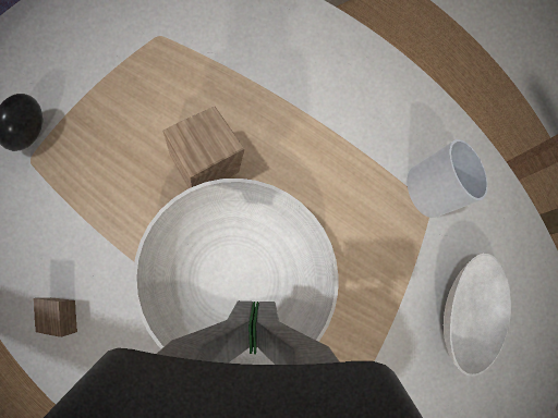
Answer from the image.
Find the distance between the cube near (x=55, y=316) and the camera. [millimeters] about 149 millimeters
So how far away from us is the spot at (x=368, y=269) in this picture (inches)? about 10.4 inches
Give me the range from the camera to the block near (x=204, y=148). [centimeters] about 20.1 centimeters
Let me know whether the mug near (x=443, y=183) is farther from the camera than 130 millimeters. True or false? true
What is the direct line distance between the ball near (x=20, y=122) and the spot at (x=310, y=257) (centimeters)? about 32.8 centimeters
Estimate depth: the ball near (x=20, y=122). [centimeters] about 16.1 centimeters
